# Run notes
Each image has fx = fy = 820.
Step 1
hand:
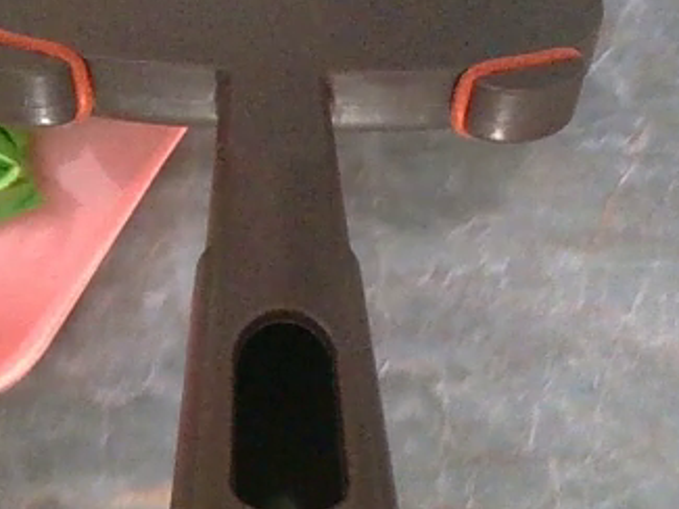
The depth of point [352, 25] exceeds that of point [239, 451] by 0.08m.
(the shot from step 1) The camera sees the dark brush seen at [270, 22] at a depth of 0.17m.
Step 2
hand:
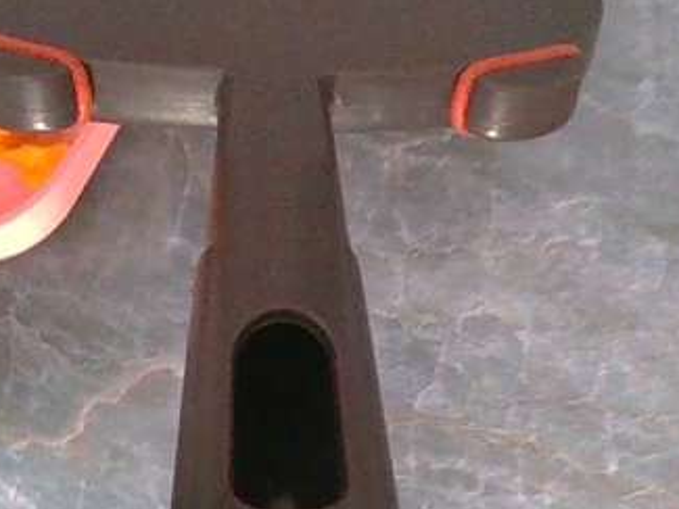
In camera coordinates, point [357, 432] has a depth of 0.08m.
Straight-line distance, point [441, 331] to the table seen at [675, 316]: 0.07m.
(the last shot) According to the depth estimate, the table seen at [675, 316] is 0.26m from the camera.
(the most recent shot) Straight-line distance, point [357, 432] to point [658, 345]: 0.20m.
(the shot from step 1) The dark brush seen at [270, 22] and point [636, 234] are 0.12m apart.
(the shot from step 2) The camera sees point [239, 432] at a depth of 0.08m.
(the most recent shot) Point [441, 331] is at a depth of 0.27m.
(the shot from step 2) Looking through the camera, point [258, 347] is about 0.09m away.
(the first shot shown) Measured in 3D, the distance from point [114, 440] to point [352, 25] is 0.14m.
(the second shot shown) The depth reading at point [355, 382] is 0.09m.
